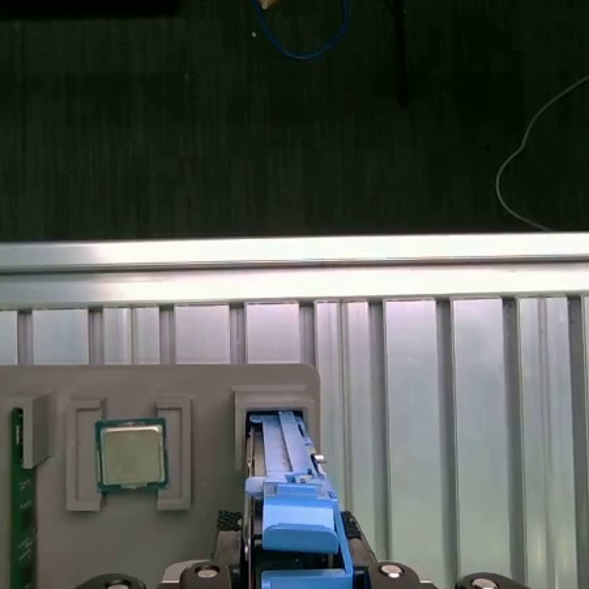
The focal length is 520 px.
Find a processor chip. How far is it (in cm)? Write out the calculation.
Position in the image: (132, 461)
Edges: (129, 419), (133, 488)
Span in pixels = √((133 − 129)² + (488 − 419)²) = 69 px
Real span ≈ 3.6 cm
Distance from the camera = focal length × real span / span in pixels = 520 × 3.6 / 69 = 27.1 cm
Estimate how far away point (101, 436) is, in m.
0.269
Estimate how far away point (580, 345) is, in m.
0.302
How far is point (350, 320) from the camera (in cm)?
29.7
